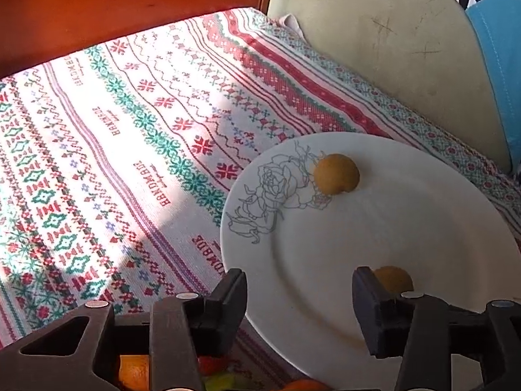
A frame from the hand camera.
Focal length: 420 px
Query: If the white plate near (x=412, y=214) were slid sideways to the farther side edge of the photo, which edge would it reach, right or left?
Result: left
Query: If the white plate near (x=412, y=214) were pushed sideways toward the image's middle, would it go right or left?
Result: left
